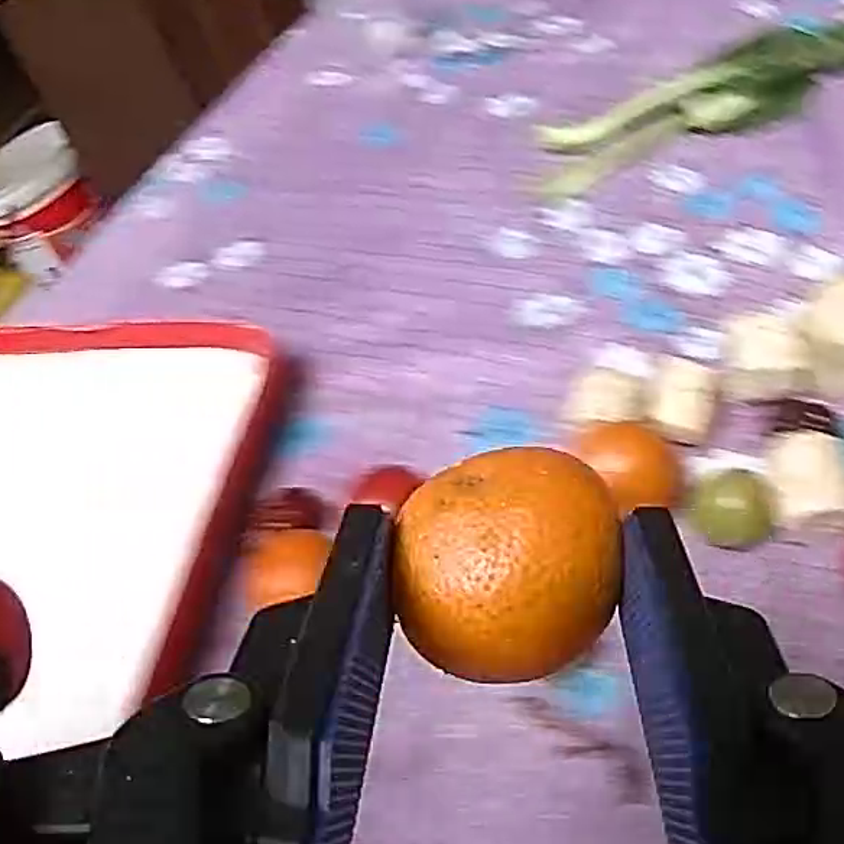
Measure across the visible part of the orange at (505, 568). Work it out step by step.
Real size ≈ 3.1 cm
Endpoints: (505, 450), (505, 681)
Size in the image = 681 − 450 = 231 px
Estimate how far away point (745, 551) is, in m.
0.263
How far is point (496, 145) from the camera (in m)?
0.473
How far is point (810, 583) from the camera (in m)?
0.248
